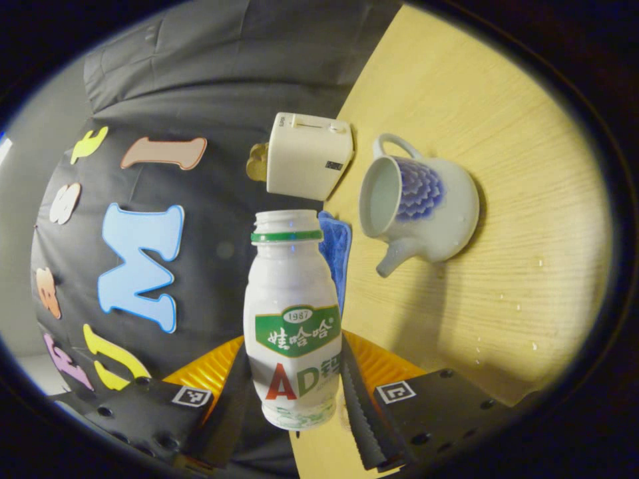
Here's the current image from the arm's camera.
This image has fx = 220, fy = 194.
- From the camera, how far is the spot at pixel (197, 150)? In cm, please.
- Estimated at 52.2 centimetres.
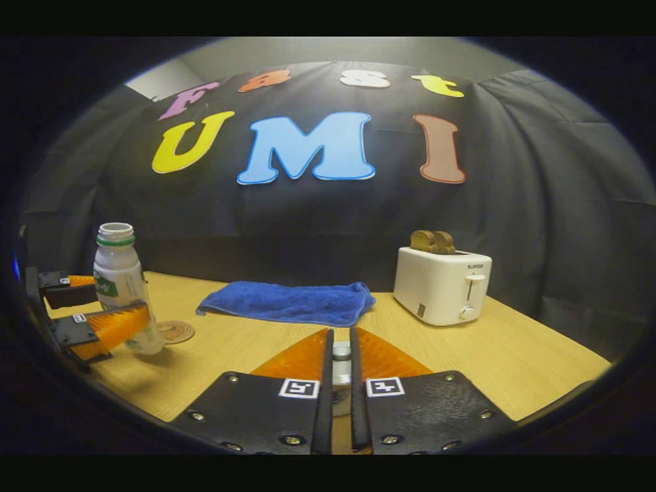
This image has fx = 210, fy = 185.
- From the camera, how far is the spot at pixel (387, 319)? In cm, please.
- Estimated at 39.4 centimetres.
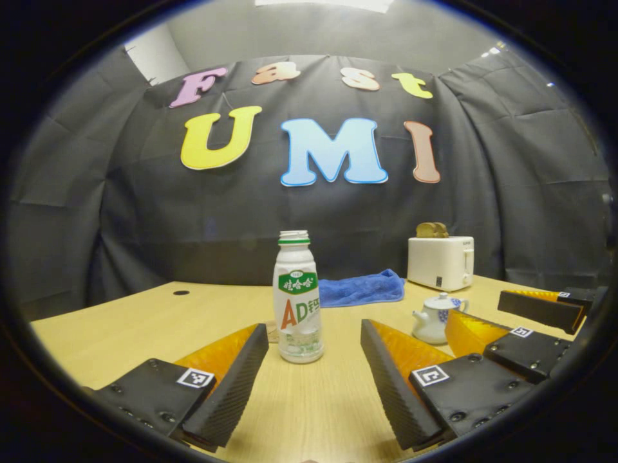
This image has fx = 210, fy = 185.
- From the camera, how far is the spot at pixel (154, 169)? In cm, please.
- Estimated at 67.4 centimetres.
